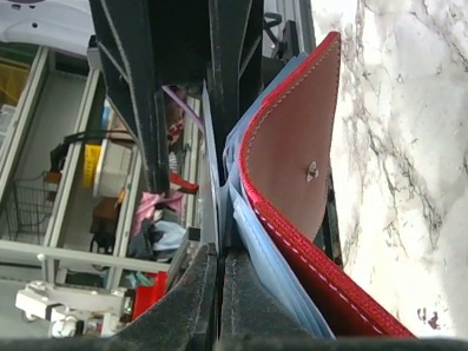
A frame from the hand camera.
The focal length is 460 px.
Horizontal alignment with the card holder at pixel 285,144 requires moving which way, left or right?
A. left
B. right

B

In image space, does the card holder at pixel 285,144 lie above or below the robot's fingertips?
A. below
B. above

B

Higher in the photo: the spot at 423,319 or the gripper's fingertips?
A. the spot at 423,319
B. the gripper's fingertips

B

